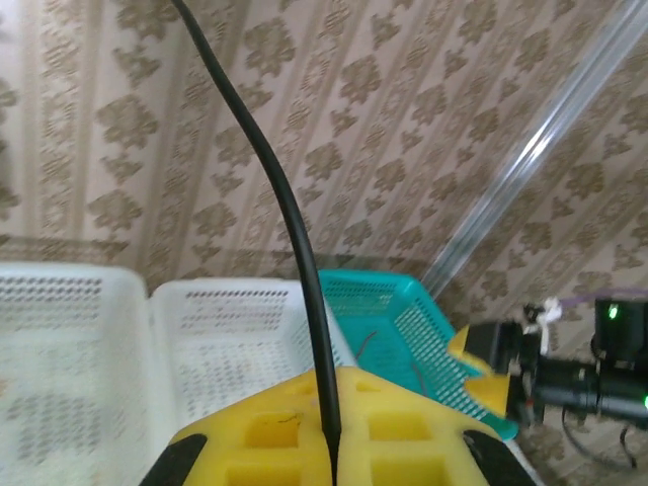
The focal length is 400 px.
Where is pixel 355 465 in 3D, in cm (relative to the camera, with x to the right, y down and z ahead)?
(0.4, 3.2, 5.7)

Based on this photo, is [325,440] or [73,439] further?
[73,439]

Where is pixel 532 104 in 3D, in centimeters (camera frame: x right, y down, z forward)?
(37.8, -25.6, 72.2)

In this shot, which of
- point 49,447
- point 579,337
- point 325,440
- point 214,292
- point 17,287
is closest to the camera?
point 325,440

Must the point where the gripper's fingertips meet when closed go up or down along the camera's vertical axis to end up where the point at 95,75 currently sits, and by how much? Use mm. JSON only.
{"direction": "up", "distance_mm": 220}

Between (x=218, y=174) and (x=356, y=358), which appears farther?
(x=356, y=358)

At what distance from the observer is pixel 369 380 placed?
3.30 inches

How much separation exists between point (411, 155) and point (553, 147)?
30.3cm

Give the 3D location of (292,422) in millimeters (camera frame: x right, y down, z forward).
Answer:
(-6, 33, 72)

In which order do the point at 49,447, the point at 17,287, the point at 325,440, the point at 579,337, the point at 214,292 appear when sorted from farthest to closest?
the point at 579,337
the point at 214,292
the point at 17,287
the point at 49,447
the point at 325,440

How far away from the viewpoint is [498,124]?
2.373 feet

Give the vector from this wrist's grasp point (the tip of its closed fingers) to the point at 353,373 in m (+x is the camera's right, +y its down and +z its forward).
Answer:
(0.004, -0.006, -0.006)

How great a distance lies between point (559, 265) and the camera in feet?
2.44

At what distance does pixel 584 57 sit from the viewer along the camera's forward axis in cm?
69.1

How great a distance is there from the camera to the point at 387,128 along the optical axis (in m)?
0.63

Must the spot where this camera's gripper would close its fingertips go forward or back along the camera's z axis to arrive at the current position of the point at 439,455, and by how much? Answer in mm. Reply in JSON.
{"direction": "back", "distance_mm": 36}

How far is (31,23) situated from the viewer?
1.257 feet

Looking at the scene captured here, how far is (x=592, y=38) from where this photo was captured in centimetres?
67.1

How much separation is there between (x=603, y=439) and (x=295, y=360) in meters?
0.54

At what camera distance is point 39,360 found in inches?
19.66

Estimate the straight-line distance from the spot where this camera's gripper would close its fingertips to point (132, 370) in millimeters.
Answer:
449

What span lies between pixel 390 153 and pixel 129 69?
1.331 feet

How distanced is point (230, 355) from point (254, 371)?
0.149ft

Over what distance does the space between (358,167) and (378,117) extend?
89mm

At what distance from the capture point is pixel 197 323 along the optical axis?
61.1 cm

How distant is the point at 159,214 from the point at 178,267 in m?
0.12

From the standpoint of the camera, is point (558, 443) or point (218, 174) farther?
point (558, 443)
